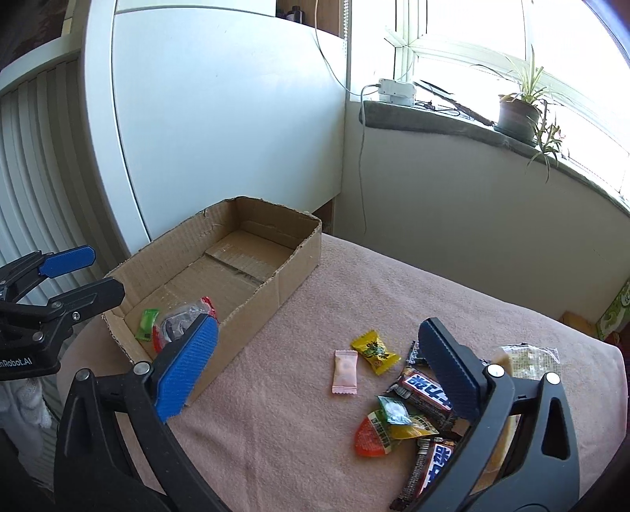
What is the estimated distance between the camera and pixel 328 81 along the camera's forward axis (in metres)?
0.528

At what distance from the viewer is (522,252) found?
52.0 cm

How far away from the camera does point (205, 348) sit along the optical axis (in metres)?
0.091

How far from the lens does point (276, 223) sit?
0.346 meters

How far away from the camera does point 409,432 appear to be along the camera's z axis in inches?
5.33

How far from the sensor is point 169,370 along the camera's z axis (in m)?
0.063

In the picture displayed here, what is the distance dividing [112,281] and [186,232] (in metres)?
0.216

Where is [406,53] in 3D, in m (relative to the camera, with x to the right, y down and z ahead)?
(0.493, -1.063, 0.932)

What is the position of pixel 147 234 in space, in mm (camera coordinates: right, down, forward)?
(-252, -21, 298)

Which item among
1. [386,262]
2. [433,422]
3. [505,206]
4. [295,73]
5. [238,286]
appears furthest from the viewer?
[505,206]

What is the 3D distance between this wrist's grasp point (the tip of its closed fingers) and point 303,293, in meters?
0.160

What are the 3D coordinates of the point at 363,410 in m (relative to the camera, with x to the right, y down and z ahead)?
(0.041, 0.141, 0.173)

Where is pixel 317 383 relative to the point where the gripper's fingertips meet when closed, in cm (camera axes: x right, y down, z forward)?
(0.0, 8.6, 6.7)

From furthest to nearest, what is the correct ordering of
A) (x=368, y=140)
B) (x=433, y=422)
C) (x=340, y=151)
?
(x=340, y=151) > (x=368, y=140) > (x=433, y=422)

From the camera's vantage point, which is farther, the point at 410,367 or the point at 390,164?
the point at 390,164

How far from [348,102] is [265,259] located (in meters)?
0.569

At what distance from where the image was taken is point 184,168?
0.316 metres

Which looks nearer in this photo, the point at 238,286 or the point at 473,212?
the point at 238,286

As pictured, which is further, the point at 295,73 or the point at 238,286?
the point at 295,73

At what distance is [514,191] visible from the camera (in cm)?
47.2

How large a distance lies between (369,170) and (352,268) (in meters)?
0.474

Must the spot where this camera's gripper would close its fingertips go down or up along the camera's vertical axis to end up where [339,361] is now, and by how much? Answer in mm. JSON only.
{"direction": "down", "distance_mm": 70}

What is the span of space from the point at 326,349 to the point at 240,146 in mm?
363

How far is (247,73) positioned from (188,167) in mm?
197

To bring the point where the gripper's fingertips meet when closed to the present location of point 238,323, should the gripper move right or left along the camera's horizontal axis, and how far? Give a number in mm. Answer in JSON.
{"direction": "left", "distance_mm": 67}

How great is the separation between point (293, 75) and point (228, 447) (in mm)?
604

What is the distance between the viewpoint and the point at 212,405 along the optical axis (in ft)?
0.552
